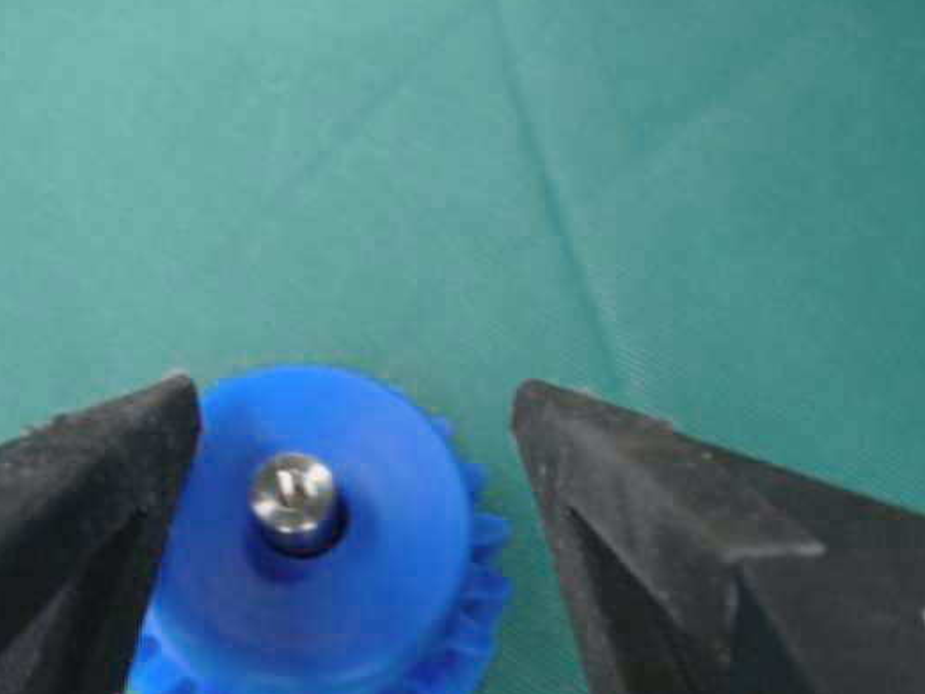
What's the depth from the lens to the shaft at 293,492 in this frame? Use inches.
6.4 in or so.

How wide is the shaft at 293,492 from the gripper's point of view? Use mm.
Approximately 13 mm.

